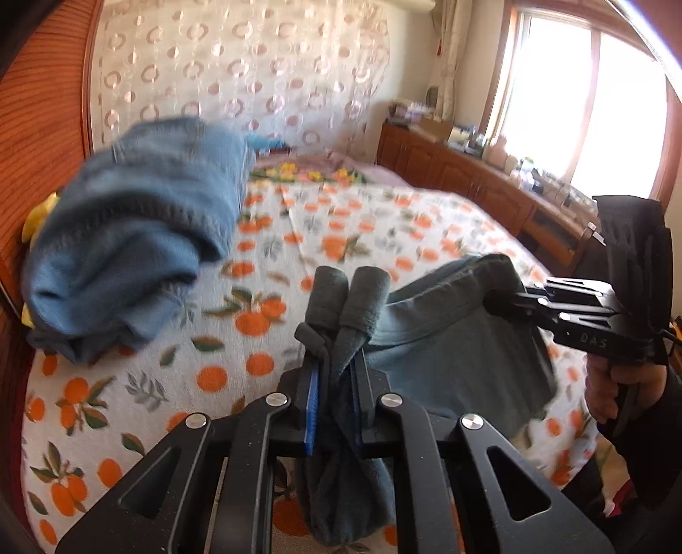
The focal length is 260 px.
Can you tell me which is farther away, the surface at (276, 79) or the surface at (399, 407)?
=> the surface at (276, 79)
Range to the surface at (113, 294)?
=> about 0.111 metres
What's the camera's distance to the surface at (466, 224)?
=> about 0.411 metres
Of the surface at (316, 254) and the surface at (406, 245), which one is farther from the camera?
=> the surface at (406, 245)
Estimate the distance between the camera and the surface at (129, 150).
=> about 0.155 metres
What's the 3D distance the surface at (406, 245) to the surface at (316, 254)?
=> about 0.117 metres
